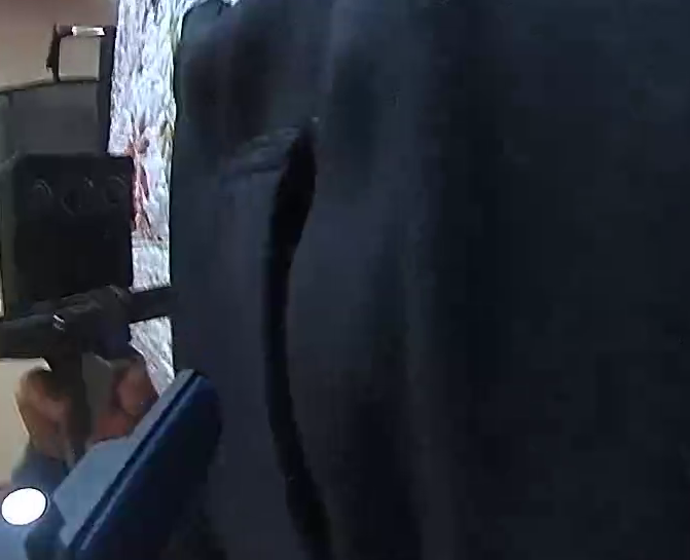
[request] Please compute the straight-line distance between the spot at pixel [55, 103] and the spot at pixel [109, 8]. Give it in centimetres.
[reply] 49.7 cm
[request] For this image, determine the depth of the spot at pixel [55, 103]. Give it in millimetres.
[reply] 2344 mm
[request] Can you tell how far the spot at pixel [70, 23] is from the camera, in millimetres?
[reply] 2402 mm
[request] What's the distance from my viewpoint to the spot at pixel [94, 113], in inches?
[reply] 93.1 in
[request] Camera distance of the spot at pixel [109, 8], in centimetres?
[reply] 246.7 cm
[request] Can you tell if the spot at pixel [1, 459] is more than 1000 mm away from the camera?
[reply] Yes
